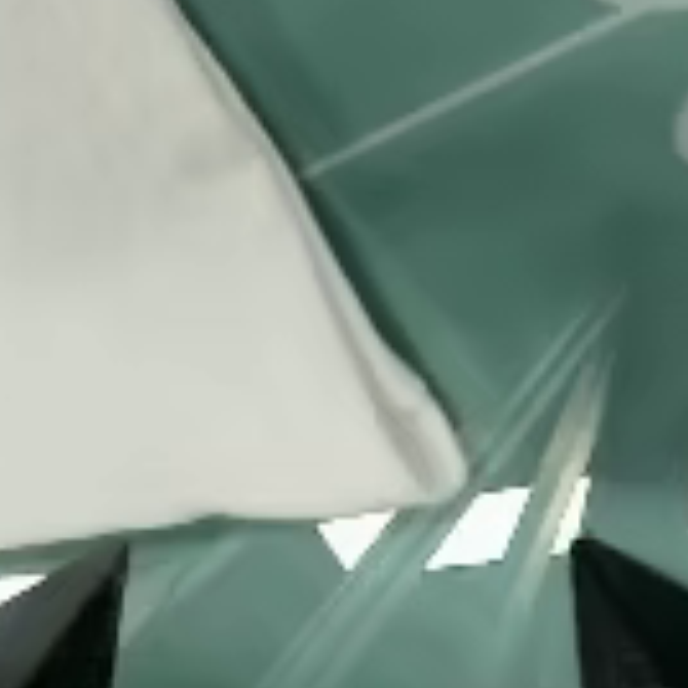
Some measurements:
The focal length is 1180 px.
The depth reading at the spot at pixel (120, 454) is 24.1cm.
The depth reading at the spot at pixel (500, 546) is 19.4cm.
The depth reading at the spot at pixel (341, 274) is 18.0cm.
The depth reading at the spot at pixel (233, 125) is 17.4cm.
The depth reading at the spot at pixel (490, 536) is 19.4cm.
